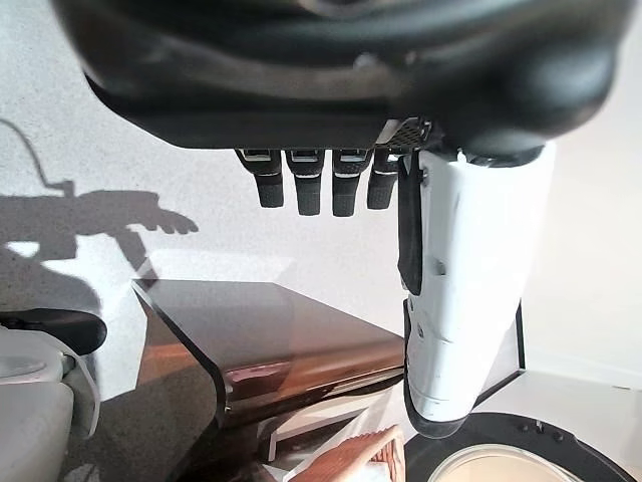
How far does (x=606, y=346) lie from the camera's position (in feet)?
4.992

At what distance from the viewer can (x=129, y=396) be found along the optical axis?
55.1cm

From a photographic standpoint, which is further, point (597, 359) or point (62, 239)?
point (597, 359)

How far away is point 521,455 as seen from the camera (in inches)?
21.54

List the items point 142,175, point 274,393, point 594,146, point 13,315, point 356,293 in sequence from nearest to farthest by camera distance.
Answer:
point 274,393, point 13,315, point 142,175, point 356,293, point 594,146

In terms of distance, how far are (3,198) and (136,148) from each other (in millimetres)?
200

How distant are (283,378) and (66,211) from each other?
451 mm

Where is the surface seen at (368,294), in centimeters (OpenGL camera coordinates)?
(12.2, -17.8, -101.2)

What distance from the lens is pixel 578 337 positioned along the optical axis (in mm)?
1600

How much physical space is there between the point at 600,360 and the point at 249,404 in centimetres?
191.4

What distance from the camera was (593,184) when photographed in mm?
1468

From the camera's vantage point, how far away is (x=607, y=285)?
4.900 ft

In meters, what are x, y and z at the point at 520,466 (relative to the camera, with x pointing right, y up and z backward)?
(0.324, -0.388, -0.547)

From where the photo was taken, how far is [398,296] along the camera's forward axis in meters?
1.119

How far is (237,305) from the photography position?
19.90 inches

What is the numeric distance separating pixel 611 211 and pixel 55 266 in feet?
6.361

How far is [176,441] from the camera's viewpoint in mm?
597

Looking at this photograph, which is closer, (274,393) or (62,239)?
(274,393)

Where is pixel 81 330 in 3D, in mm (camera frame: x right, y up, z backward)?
(-365, -136, -475)

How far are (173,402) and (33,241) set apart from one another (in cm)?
35.5

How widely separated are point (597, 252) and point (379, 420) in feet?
4.343

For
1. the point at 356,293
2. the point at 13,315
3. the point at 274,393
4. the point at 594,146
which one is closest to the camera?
the point at 274,393

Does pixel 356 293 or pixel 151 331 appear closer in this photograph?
pixel 151 331
